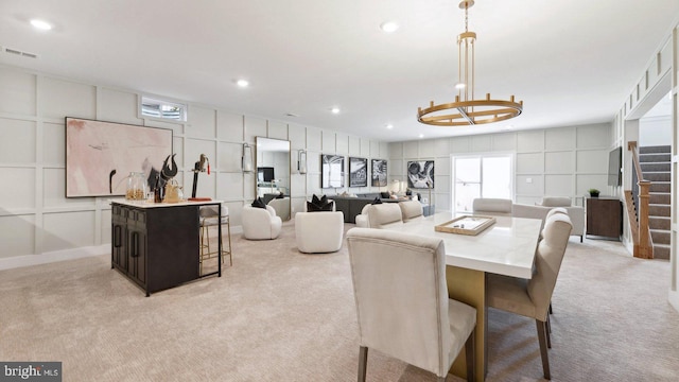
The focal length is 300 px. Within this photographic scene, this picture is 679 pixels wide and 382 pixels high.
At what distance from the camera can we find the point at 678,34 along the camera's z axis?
264 cm

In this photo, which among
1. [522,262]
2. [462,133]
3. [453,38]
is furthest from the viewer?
[462,133]

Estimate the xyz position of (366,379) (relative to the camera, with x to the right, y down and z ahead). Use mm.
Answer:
(159, 1109, 1740)

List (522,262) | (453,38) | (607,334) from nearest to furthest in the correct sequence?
(522,262), (607,334), (453,38)

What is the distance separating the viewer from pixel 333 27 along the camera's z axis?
2.79 meters

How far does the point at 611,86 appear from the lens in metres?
4.47

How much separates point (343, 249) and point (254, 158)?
10.1 feet

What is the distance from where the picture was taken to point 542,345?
171cm

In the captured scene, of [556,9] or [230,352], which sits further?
[556,9]

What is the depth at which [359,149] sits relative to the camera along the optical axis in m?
9.58

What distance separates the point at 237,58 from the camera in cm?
353

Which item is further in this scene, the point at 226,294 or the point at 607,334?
the point at 226,294

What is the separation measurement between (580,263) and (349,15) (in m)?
4.38

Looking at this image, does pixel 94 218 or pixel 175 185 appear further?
pixel 94 218

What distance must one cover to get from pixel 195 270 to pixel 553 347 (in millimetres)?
3384

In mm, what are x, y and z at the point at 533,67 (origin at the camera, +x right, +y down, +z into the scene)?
(2465, -1573, 3762)

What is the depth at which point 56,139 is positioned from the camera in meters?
4.17

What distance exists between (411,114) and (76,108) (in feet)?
18.9

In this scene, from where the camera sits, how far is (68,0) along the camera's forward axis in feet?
7.91

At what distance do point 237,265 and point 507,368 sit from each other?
3.21m

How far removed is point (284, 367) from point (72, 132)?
4652 millimetres

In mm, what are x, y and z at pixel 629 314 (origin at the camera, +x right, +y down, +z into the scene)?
(2510, 1069, 2557)

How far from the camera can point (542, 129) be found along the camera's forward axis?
26.5 ft
